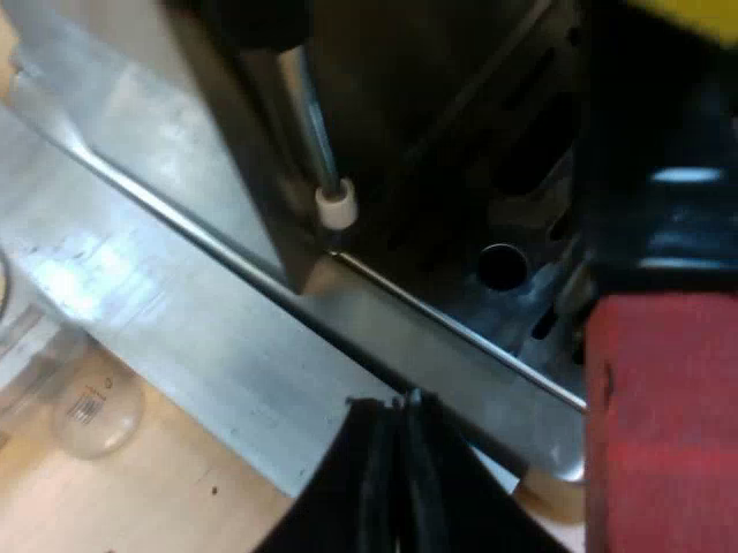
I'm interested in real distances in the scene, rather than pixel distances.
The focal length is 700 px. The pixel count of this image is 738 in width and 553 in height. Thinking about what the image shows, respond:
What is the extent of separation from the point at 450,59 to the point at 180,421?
0.602 feet

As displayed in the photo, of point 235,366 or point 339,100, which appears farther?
point 235,366

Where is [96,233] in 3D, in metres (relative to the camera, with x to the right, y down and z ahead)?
(-0.113, -0.024, 0.282)

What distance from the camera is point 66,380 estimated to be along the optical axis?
9.91 inches

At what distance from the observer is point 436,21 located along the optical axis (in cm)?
24.2

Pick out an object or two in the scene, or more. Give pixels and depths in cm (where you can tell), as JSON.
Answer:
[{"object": "espresso machine", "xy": [461, 139], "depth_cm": 28.0}, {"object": "handle", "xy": [656, 173]}, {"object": "clear measuring glass", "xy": [98, 408]}, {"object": "steam wand", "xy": [314, 115], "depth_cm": 19.4}]

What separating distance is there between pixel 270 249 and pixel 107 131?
0.262ft

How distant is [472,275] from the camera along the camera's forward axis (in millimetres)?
253

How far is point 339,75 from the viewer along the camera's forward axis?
0.208m

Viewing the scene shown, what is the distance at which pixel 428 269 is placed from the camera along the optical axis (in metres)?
0.256

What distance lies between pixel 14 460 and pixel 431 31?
0.241 m

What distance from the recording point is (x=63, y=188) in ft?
0.962

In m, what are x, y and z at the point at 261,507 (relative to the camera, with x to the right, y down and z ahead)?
(-0.046, 0.085, 0.279)

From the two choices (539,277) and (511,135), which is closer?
(539,277)

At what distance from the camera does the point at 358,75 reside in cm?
21.6

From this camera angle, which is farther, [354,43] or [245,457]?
[245,457]

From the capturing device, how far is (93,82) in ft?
0.747

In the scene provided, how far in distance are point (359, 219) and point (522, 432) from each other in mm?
98
